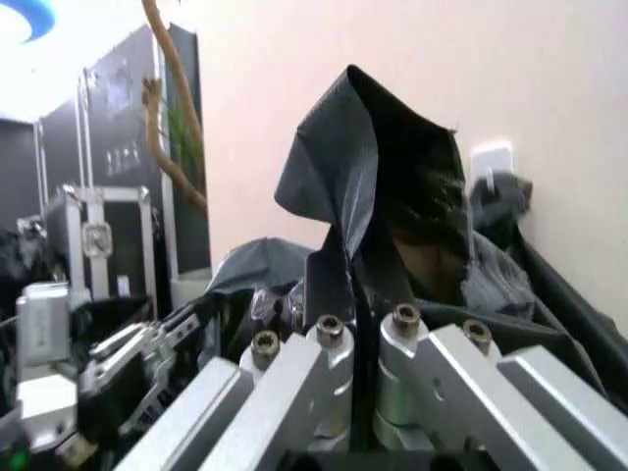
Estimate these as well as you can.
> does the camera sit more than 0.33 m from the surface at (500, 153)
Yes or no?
yes
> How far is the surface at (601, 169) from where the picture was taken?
around 0.360 m
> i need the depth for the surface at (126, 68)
around 1.492 m
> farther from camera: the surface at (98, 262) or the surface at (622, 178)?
the surface at (98, 262)
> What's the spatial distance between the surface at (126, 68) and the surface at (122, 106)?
around 0.134 m
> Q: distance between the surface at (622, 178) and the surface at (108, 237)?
around 1.176 m
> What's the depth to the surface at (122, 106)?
around 1.525 m
